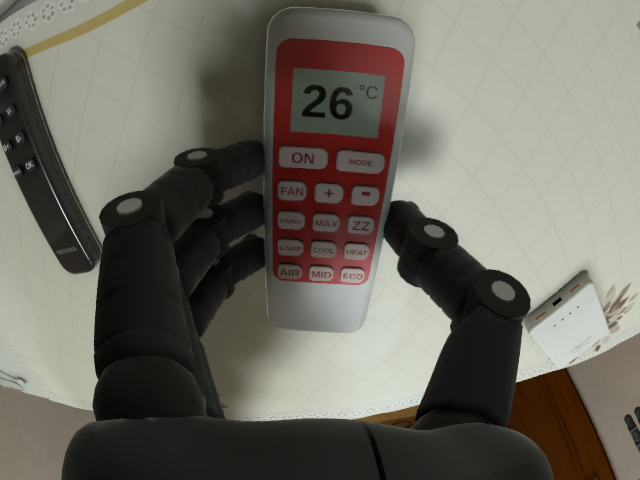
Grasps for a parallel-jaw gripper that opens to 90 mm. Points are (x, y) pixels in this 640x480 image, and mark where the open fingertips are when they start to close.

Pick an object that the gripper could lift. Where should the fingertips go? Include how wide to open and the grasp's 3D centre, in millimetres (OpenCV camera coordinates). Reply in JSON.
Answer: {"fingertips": [[534, 350], [603, 296]], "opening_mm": 90, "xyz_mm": [246, 83, 245]}

